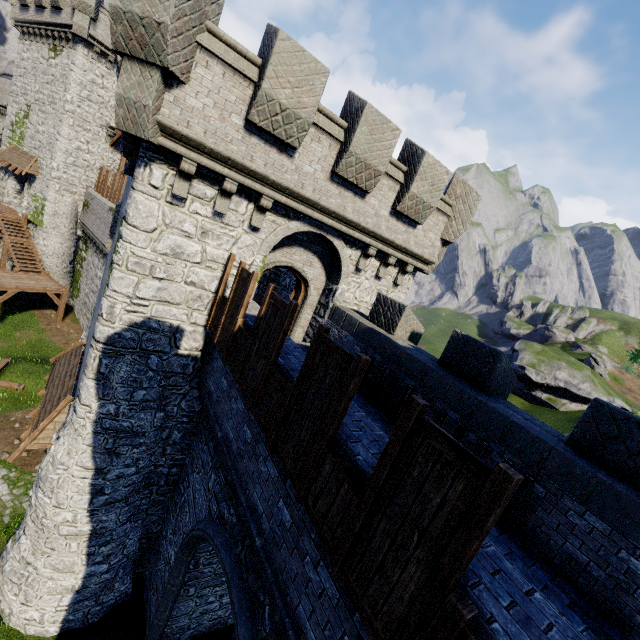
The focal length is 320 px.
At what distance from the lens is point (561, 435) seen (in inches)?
244

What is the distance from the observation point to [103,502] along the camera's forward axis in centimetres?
919

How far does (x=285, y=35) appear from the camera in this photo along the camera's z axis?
6.68 m

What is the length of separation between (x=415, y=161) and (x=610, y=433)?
8319 millimetres

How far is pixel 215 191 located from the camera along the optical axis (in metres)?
8.06

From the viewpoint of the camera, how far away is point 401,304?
371 inches

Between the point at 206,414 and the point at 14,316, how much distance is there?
24.4 metres

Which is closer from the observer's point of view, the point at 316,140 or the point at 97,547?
the point at 316,140

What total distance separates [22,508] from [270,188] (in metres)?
15.2

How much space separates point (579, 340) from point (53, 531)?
254ft

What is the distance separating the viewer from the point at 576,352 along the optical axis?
54656 mm

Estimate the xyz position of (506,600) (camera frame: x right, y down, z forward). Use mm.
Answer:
(1641, 2469, 2816)

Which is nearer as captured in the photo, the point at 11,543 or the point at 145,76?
the point at 145,76

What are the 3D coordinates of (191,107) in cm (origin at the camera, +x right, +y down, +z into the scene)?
(-272, -451, 679)

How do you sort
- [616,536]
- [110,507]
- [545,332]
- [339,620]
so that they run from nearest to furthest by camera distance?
[339,620]
[616,536]
[110,507]
[545,332]

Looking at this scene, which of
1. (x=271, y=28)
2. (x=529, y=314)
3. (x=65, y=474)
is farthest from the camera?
(x=529, y=314)

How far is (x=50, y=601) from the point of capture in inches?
364

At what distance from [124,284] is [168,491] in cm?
729

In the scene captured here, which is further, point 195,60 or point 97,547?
point 97,547

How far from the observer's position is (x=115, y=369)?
27.7ft

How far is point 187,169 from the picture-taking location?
23.9 feet

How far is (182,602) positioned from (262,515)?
7.46m

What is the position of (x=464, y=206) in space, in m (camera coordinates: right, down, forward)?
(5.20, -4.09, 11.52)
